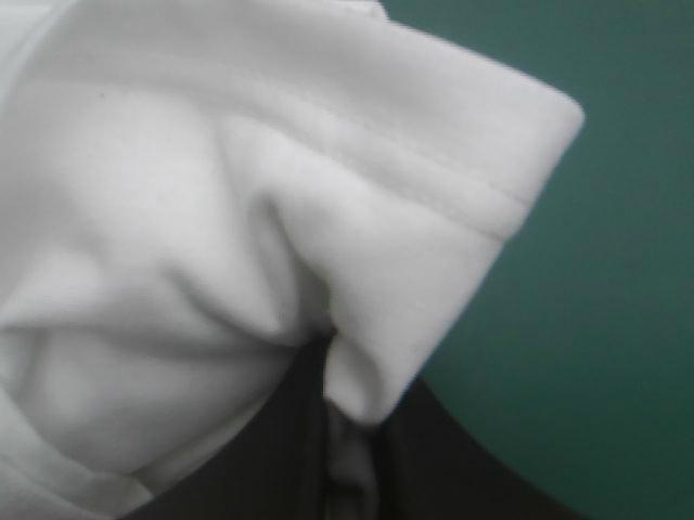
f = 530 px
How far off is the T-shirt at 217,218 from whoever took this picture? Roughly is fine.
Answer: about 10 centimetres
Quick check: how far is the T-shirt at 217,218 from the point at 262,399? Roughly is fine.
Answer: about 4 centimetres
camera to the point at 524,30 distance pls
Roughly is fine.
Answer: about 18 centimetres
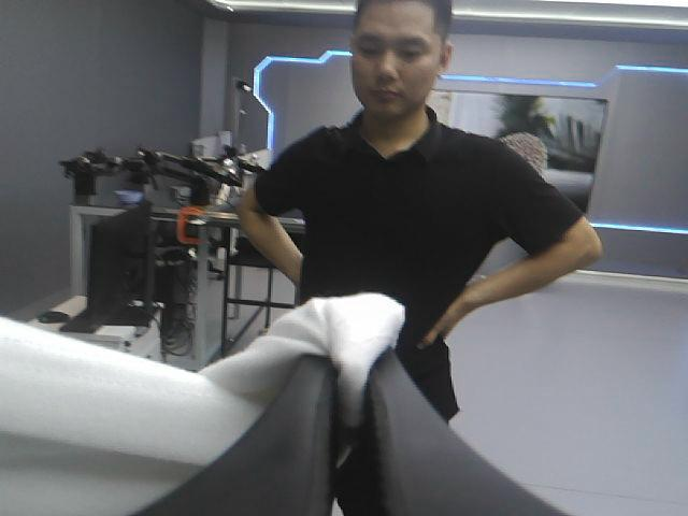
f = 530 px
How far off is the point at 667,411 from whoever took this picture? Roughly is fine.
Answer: about 289 centimetres
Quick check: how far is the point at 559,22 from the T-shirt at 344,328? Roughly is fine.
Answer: about 503 centimetres
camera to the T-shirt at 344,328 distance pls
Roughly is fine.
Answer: about 11 centimetres
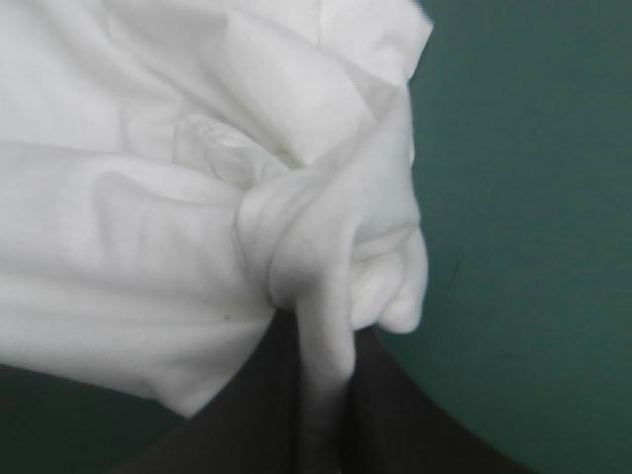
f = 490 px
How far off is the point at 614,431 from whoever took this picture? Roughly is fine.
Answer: about 23 centimetres
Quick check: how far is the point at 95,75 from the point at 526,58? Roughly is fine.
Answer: about 20 centimetres
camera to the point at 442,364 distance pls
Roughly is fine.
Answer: about 23 centimetres
